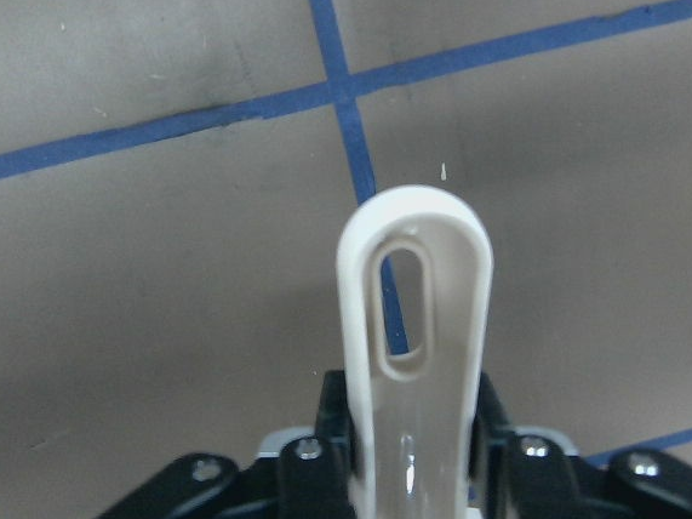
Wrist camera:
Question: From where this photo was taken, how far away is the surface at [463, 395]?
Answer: 136 mm

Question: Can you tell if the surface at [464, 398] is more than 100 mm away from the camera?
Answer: yes

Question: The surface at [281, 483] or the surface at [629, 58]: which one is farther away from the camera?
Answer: the surface at [629, 58]

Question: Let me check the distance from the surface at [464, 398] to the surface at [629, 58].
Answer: 205 mm

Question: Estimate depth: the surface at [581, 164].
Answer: 273 mm

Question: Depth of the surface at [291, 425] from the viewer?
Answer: 305 mm

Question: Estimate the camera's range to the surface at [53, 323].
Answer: 277 mm

